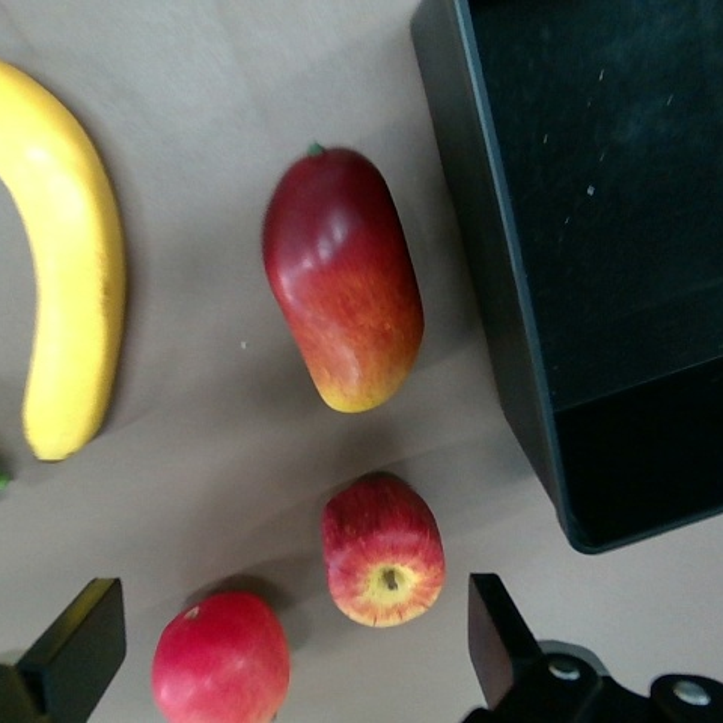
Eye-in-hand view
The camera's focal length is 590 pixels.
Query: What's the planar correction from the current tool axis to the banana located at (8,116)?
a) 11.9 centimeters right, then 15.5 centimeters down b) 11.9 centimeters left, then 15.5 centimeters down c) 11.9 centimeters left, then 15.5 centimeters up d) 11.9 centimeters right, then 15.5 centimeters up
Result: c)
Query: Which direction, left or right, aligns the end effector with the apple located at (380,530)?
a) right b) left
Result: a)
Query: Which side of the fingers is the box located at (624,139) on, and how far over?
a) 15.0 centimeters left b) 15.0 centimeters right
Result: b)
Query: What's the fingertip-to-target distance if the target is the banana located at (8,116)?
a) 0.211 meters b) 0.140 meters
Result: a)
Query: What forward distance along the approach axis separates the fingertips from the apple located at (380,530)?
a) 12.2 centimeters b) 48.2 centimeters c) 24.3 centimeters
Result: a)
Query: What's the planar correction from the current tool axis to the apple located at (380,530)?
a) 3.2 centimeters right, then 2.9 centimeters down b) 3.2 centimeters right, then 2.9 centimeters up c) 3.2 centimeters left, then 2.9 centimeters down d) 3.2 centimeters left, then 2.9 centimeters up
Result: a)
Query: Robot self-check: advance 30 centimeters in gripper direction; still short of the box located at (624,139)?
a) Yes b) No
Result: b)
